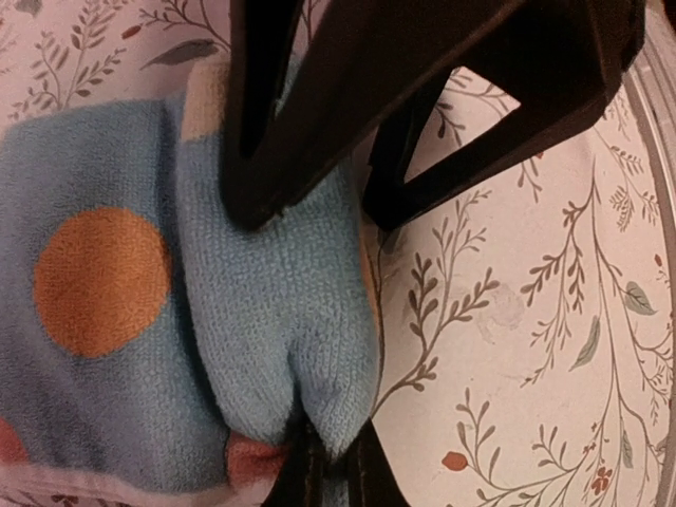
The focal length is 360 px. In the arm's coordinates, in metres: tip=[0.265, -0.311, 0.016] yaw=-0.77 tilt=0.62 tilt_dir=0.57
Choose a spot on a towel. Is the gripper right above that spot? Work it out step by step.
Towel: pixel (172, 337)
Going straight down, the gripper lands at: (336, 430)
Gap right in the image: about -0.046 m
Gap up in the image: about 0.027 m
Image right, in the arm's axes = (cos(yaw), sin(yaw)) = (cos(-0.77), sin(-0.77)) = (0.718, -0.696)
Image up, in the arm's axes = (-sin(yaw), cos(yaw)) = (0.696, 0.718)
Move = gap right * image right + gap up * image up = -0.046 * (0.718, -0.696) + 0.027 * (0.696, 0.718) = (-0.014, 0.051) m
Target = tip + move = (0.265, -0.311) + (-0.014, 0.051) = (0.251, -0.260) m
Length of the move = sqrt((-0.014)^2 + 0.051^2) = 0.053 m
Lined up (within 0.02 m)? 0.053 >= 0.02, so no
